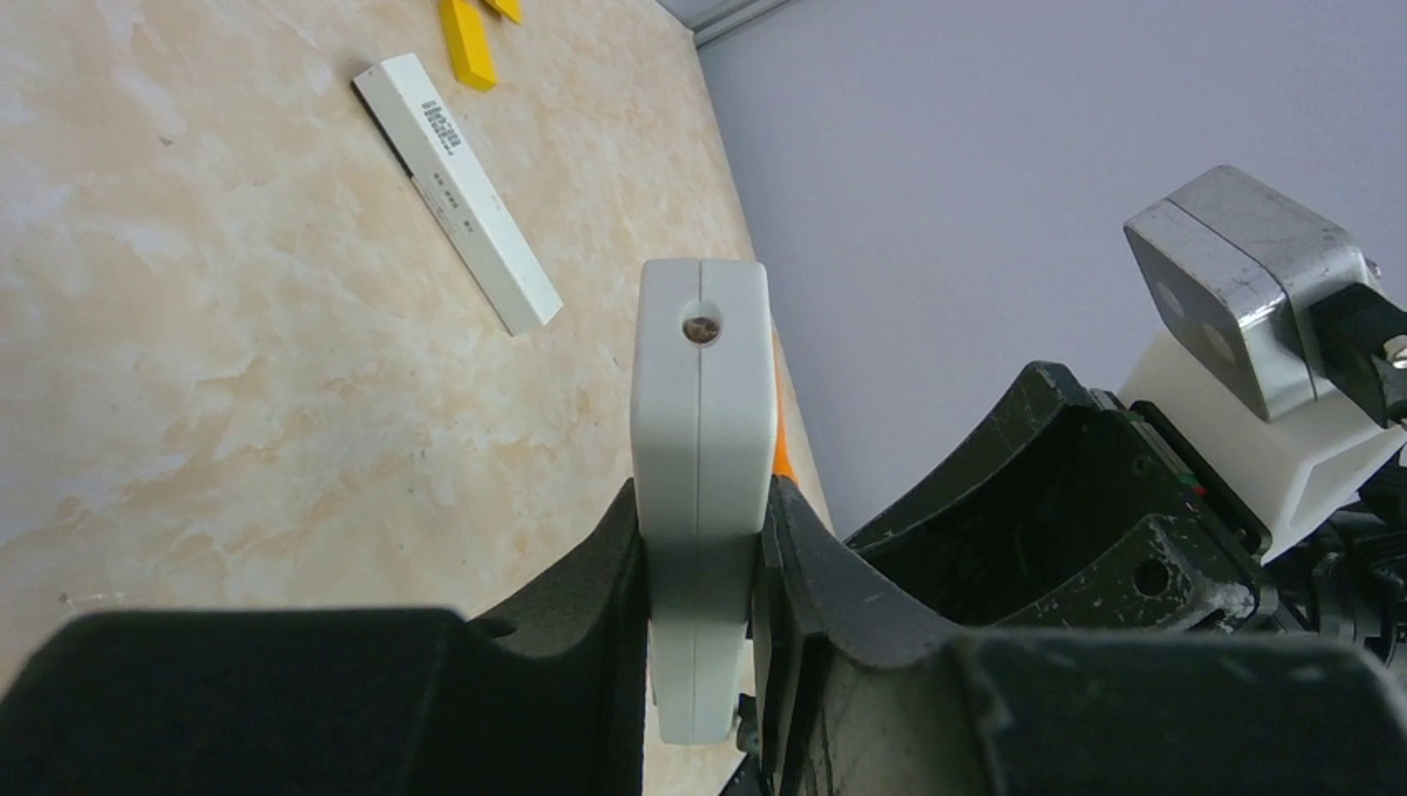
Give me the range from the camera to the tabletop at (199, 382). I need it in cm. 25.1 centimeters from the camera.
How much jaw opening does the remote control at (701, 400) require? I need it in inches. Maybe 0.8 inches.
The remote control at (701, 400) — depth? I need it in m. Somewhere near 0.096 meters.
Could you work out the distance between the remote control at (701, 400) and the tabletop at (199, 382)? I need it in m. Close to 0.238 meters.
